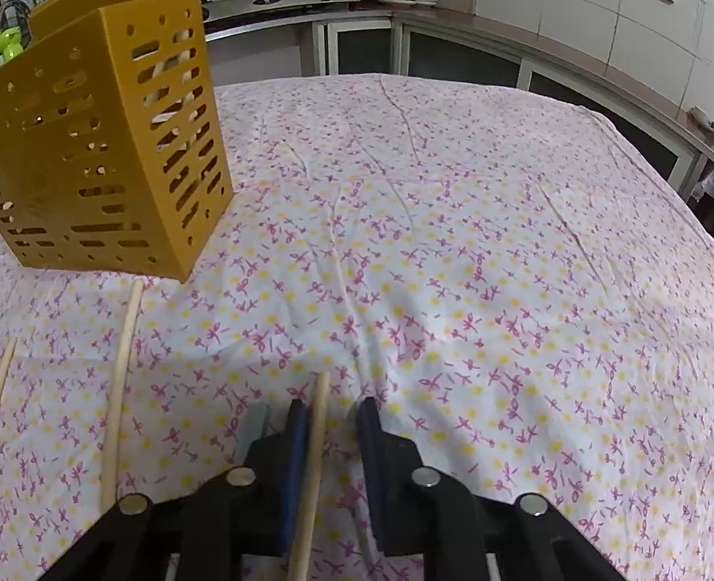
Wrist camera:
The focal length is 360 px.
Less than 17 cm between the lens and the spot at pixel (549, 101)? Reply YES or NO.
NO
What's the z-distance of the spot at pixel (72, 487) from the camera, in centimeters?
9.1 cm
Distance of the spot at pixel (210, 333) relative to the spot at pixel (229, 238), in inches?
2.3 in
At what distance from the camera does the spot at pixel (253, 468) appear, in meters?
0.078 m
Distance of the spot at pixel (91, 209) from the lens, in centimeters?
13.1 cm
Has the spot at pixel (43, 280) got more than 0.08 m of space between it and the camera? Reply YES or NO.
YES
